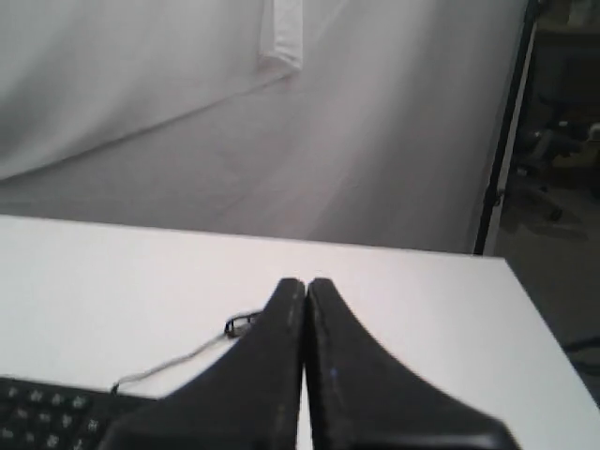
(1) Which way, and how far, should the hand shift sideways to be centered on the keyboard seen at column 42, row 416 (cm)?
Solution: left: 21.5
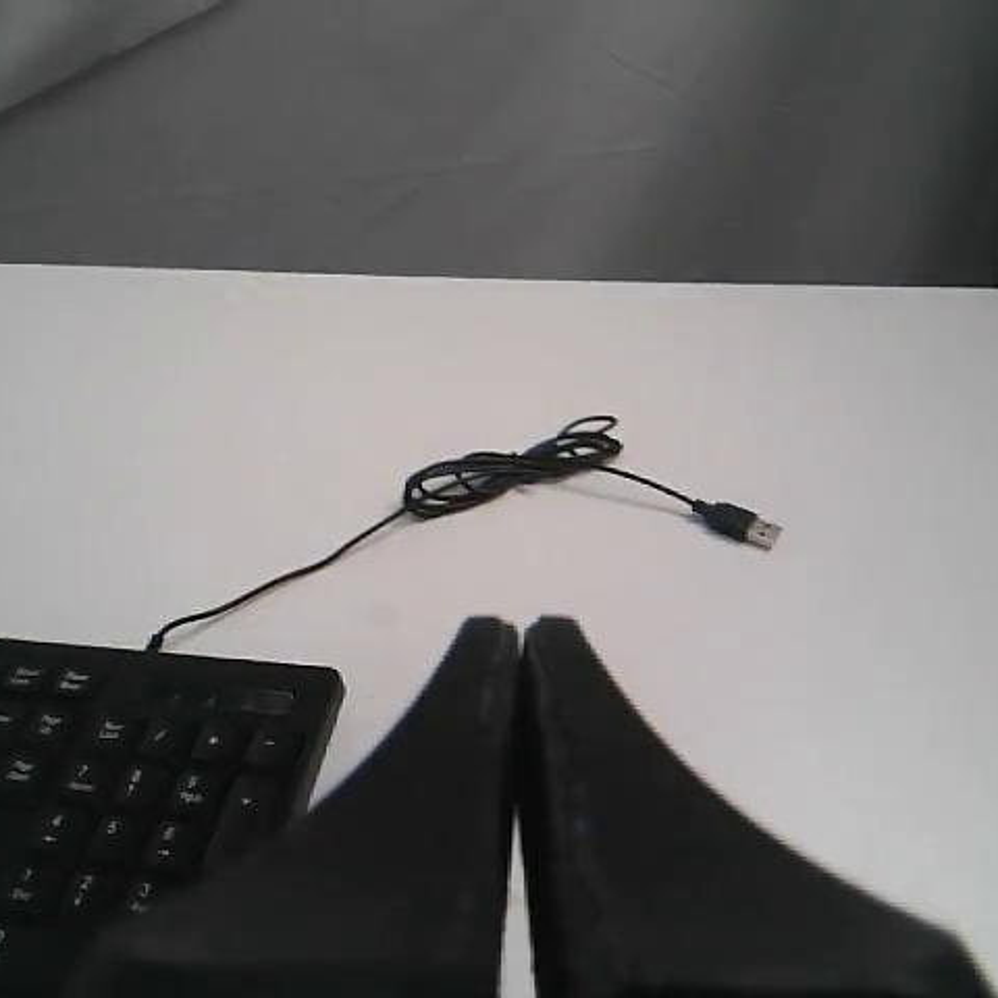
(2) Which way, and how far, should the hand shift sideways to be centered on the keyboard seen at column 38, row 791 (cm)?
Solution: left: 15.7
